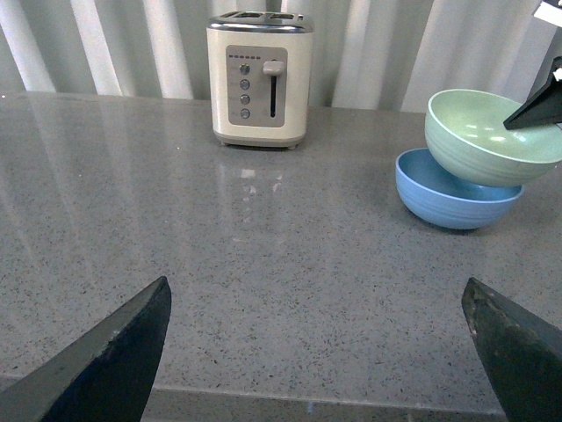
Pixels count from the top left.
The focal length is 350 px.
How far is pixel (133, 397) from me, looking through this camera? Roughly is fine. Reply in plain English.
Relative to the camera, pixel (133, 397) sits at a depth of 8 cm.
How far is pixel (63, 245) from me, looking through this camera? Roughly is fine. Reply in plain English.
Relative to the camera, pixel (63, 245) sits at a depth of 35 cm.
How far is pixel (154, 221) from me, looking through this camera? Roughly is fine. Reply in plain English.
Relative to the camera, pixel (154, 221) sits at a depth of 39 cm.
